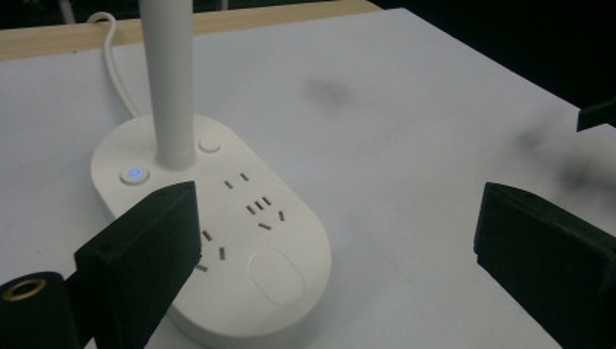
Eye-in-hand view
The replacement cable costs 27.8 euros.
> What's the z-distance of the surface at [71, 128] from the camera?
approximately 241mm
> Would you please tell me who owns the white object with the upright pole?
Sorry, the photo can't tell me.
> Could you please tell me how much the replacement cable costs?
27.8 euros
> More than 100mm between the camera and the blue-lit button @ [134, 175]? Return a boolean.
true
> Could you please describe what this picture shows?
A white device with an upright pole, power sockets and a blue-lit button on its rounded base stands on a pale surface, with dark gripper jaws on either side.
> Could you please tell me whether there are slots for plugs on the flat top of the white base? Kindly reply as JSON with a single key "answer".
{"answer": "yes"}
